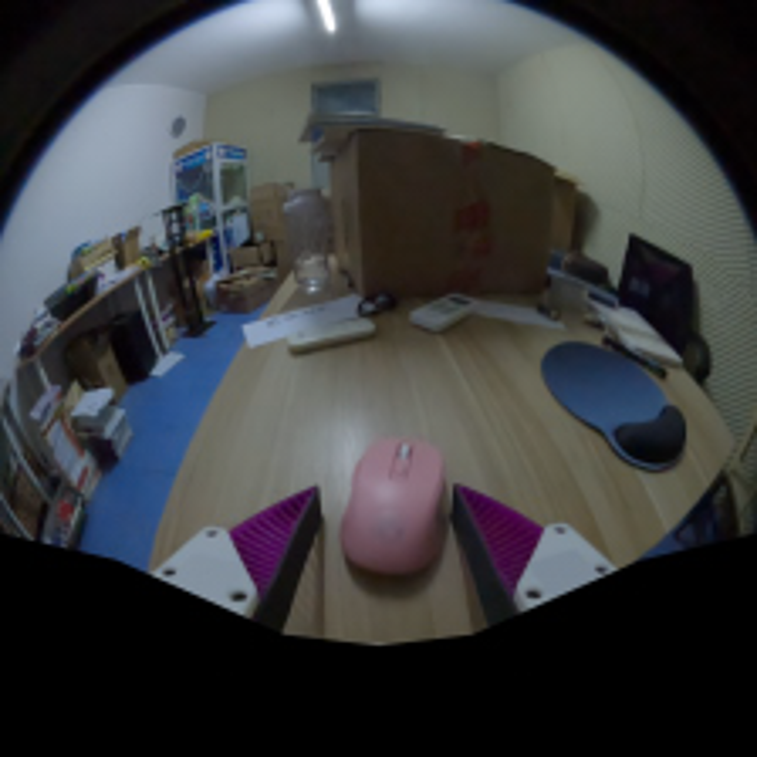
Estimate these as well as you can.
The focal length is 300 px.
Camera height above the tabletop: 19 cm.
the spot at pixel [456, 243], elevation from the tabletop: 10 cm.
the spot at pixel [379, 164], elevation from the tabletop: 25 cm.
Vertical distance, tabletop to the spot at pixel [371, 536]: 3 cm.
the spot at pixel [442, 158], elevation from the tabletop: 26 cm.
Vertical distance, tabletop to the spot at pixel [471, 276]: 4 cm.
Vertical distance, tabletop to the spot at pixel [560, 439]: 0 cm.
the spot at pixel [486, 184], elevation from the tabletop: 22 cm.
